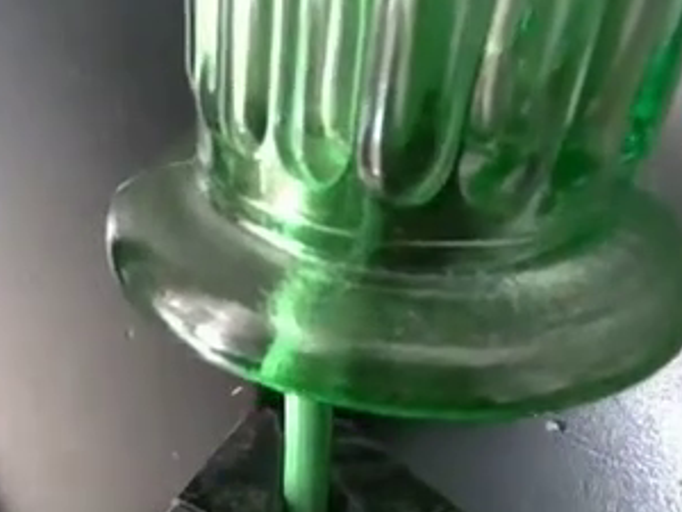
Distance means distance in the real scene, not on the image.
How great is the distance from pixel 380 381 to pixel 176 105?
0.050 m

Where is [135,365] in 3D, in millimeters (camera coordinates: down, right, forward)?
(17, -32, 111)

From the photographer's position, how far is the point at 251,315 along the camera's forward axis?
64mm

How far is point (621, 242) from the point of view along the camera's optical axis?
2.90 inches

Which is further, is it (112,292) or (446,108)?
(112,292)

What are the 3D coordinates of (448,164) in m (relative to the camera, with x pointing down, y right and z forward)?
(-0.007, 0.009, 0.064)

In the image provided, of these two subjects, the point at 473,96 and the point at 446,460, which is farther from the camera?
the point at 446,460

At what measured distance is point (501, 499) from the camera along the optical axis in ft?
0.371

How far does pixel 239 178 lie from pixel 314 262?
1.1cm

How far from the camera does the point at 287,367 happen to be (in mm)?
63

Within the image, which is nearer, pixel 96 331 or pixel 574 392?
pixel 574 392

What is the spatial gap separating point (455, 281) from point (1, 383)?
8.4cm

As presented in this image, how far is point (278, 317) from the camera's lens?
0.208 ft

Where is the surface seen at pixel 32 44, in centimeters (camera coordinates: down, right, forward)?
(-2.8, -4.0, 9.3)

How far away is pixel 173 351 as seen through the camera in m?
0.109

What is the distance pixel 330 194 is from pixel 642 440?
0.218 ft

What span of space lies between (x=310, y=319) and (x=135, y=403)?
0.203ft

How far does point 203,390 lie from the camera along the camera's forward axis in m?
0.111

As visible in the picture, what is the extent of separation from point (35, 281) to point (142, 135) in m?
0.030

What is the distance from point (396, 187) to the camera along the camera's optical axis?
0.064 metres

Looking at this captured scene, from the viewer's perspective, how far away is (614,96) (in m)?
0.067
